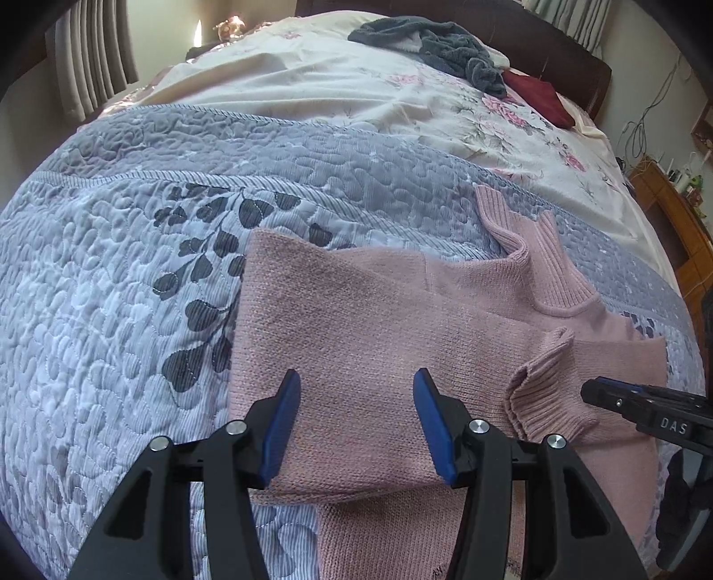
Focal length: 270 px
Report the depth value at the pink knitted sweater located at 357,321. Use centimetres. Round it. Digits only.
=> 15
Give me the range from the camera to the floral sheet located at 379,89. Use centimetres. Round it. Digits only.
=> 39
Tell me how far it is between the point at 244,253 and the point at 355,291. Use centimetres. Round it. Digits only.
=> 8
